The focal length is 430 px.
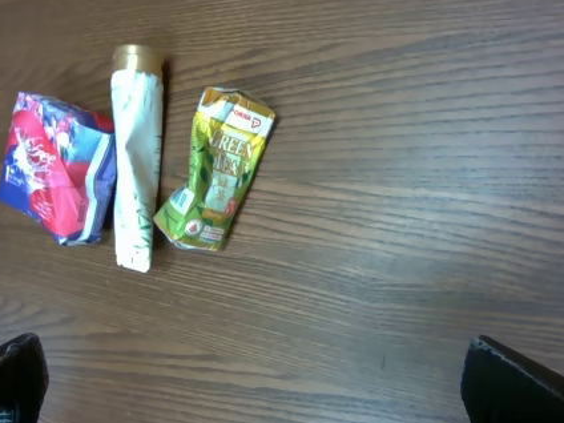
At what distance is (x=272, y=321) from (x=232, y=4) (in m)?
0.297

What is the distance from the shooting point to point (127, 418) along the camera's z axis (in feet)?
1.411

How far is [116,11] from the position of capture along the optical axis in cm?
45.6

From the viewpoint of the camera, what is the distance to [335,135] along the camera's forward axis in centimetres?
36.4

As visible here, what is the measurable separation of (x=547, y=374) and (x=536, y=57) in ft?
1.005

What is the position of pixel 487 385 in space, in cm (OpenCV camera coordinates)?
(4.0, 3.4, 8.8)

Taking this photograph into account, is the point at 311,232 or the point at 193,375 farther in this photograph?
the point at 193,375

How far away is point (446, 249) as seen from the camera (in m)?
0.330

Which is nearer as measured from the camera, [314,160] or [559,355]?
[559,355]

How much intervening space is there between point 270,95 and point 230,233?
13.0cm

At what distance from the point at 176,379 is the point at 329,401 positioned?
5.88 inches

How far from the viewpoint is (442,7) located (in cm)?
33.8

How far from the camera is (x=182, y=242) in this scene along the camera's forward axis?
0.353 m

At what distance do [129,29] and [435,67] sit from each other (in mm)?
315

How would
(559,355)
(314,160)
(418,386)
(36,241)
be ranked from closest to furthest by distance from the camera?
1. (559,355)
2. (418,386)
3. (314,160)
4. (36,241)

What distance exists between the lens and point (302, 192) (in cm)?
37.2

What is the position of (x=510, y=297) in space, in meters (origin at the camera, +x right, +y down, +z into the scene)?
(0.159, 0.060, 0.314)

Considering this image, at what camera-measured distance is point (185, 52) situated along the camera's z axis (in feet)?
1.382

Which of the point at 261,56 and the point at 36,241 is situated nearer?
the point at 261,56

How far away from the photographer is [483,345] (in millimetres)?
91

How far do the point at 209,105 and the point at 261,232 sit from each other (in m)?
0.118

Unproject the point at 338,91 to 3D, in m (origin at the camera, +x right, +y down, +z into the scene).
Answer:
(0.047, -0.101, 0.364)

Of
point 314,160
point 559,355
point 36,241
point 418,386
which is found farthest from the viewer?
point 36,241
